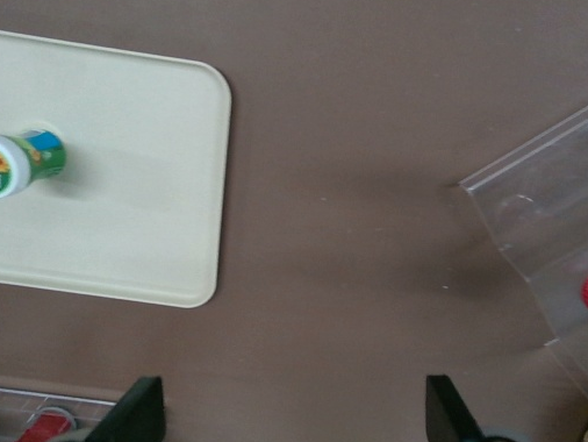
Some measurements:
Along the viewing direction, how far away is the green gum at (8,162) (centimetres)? 40.0
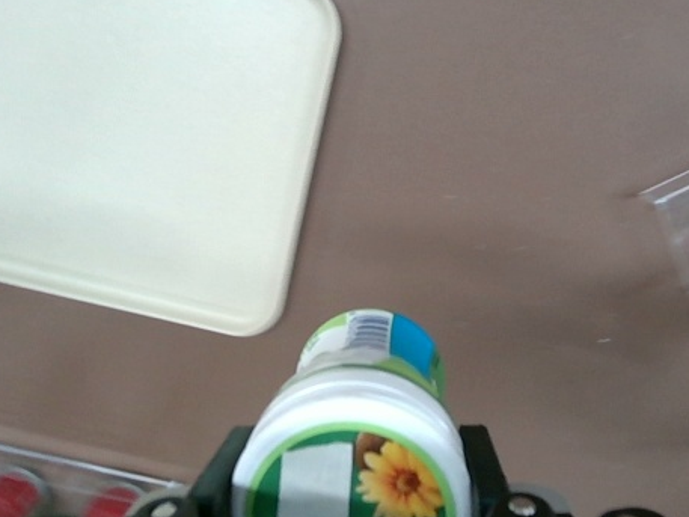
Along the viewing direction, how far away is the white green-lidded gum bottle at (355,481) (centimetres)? 12.5
